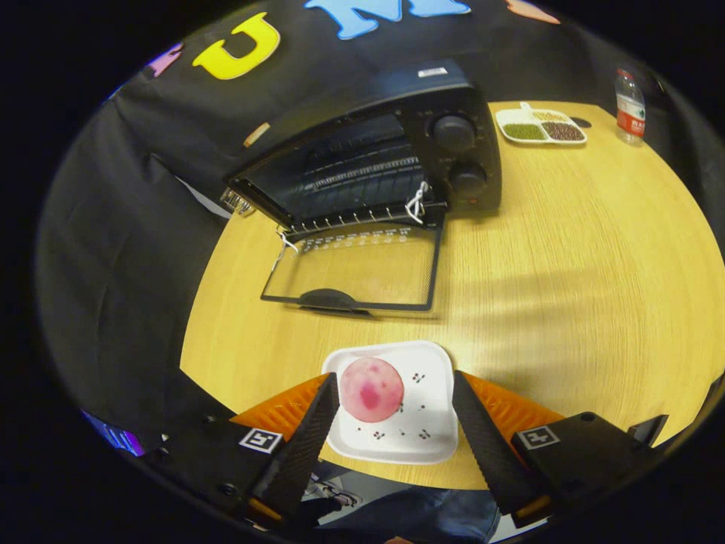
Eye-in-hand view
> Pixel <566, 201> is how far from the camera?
About 21.2 cm.
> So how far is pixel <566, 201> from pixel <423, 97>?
About 22.0 cm.
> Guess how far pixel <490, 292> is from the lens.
About 22.8 cm.
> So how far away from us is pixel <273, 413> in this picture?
About 9.0 cm.
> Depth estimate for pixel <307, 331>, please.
About 33.6 cm.
